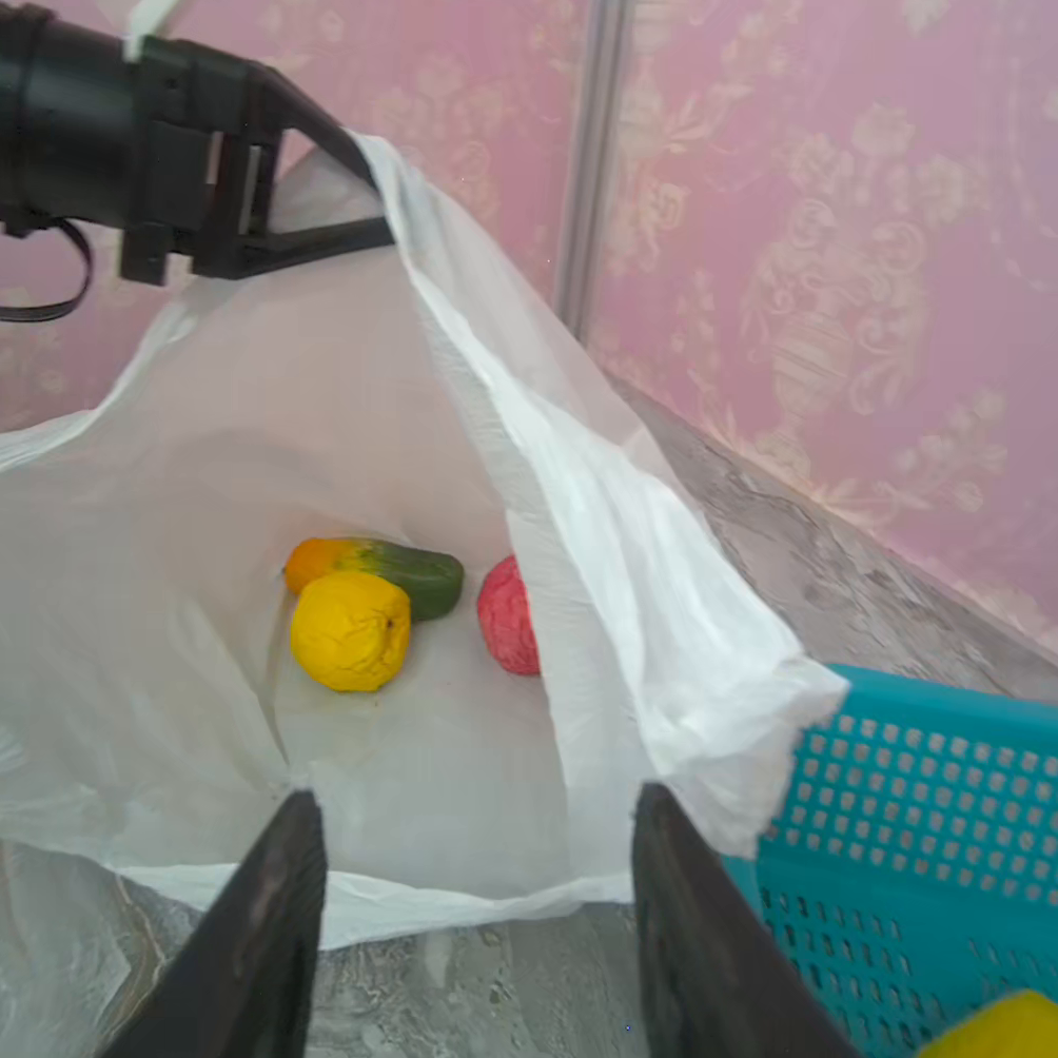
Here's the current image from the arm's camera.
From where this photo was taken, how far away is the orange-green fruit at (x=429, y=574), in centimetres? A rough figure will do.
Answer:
49
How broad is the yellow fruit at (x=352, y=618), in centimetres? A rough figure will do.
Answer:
7
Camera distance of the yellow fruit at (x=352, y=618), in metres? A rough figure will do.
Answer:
0.43
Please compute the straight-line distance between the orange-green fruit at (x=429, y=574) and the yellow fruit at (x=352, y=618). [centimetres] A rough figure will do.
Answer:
8
